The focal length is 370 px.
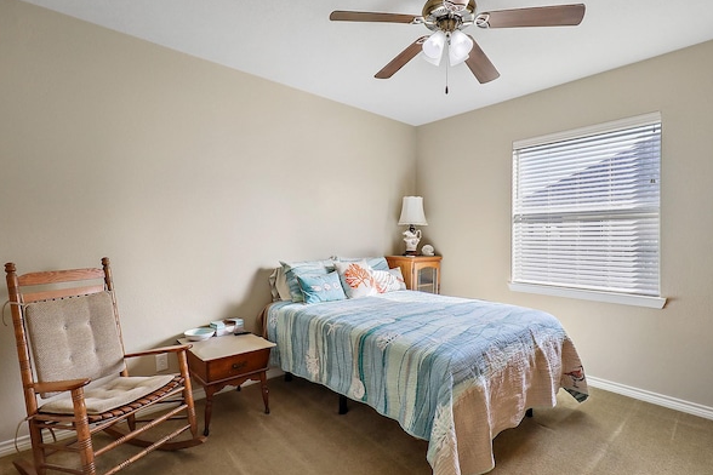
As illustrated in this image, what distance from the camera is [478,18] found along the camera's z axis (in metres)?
1.84

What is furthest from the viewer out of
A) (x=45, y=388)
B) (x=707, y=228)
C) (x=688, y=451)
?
(x=707, y=228)

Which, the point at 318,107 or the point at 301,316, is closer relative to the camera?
the point at 301,316

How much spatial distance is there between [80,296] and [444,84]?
3.09 metres

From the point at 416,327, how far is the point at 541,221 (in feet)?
6.35

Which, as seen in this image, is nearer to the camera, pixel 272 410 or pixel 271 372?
pixel 272 410

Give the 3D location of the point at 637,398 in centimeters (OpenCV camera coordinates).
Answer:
(216, 124, 274)

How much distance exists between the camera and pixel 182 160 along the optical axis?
110 inches

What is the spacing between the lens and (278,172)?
3.31m

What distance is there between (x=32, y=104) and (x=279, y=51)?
155 centimetres

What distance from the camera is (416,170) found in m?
4.50

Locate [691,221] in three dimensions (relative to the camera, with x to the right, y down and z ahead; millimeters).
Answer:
(2375, -114, 2530)

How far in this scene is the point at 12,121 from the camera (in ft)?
7.15

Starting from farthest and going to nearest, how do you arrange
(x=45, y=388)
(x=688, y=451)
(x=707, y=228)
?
(x=707, y=228) > (x=688, y=451) > (x=45, y=388)

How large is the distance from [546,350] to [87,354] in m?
2.70

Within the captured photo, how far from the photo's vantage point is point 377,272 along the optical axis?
3.51 meters

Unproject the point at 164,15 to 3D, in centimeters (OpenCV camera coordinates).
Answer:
(-118, -137, 233)

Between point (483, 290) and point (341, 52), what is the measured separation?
2.61 m

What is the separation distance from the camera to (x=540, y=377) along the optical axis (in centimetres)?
222

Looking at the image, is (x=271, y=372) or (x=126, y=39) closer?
(x=126, y=39)

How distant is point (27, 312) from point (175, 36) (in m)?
1.92

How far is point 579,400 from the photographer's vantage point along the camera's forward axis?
98.7 inches

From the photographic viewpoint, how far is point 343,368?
2.30m
